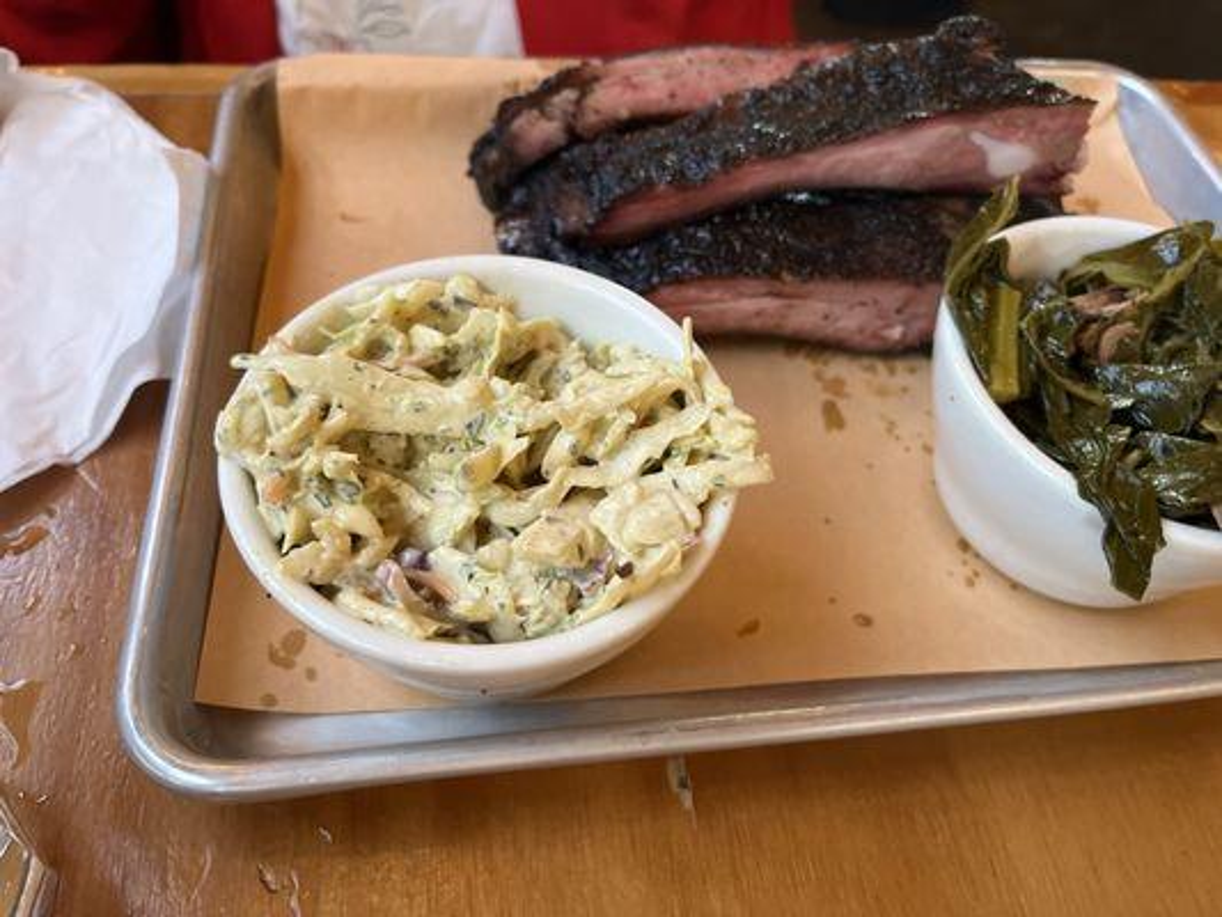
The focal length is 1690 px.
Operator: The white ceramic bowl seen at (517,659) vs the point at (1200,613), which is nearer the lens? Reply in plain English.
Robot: The white ceramic bowl seen at (517,659) is closer to the camera.
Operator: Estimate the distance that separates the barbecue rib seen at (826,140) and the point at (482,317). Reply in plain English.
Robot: They're about 115 millimeters apart.
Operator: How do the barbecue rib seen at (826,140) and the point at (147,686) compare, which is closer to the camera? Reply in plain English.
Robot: Going with the point at (147,686).
